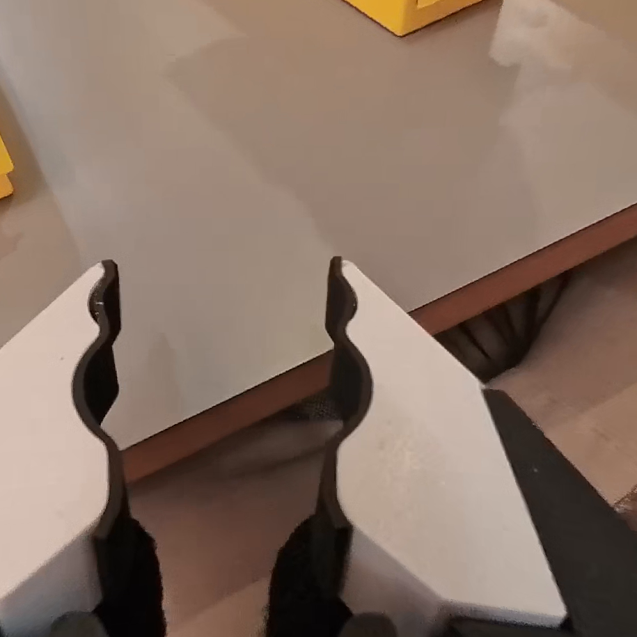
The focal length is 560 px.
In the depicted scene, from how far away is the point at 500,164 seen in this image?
0.280 meters

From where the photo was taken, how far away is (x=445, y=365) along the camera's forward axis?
0.340 ft

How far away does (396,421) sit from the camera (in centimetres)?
9.0

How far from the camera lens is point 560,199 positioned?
0.876 feet

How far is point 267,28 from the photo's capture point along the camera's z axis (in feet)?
1.148

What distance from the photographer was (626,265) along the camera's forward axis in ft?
1.119
